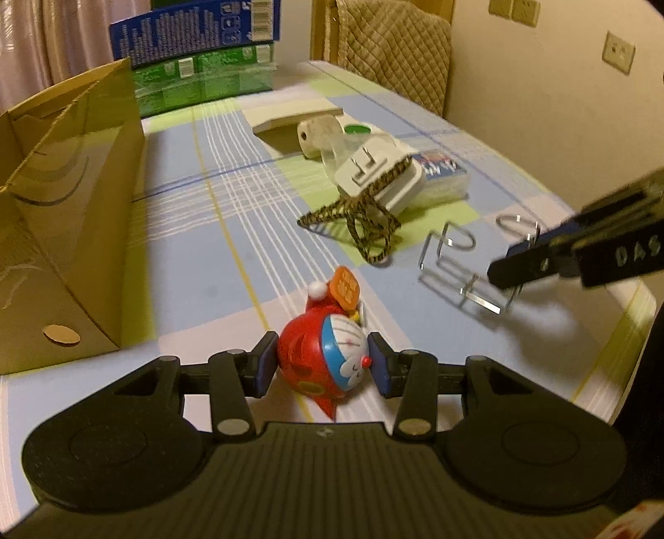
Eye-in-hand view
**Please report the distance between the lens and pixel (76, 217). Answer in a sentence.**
Measured from the camera, pixel (76, 217) is 137mm away.

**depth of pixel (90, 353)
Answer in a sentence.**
Seen from the camera, pixel (90, 353) lies at a depth of 152mm.

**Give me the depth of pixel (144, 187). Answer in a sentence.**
Seen from the camera, pixel (144, 187) lies at a depth of 286mm.

